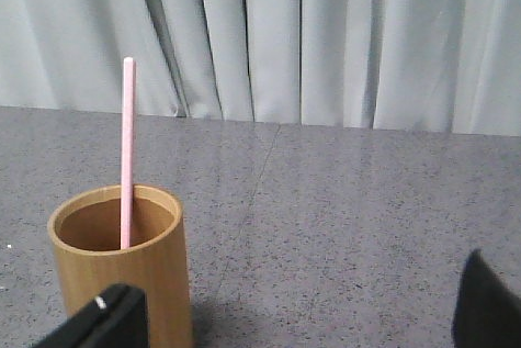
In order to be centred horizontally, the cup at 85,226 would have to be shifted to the right.
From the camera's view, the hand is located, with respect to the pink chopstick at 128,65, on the right.
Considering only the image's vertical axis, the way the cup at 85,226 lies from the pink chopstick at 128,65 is down.
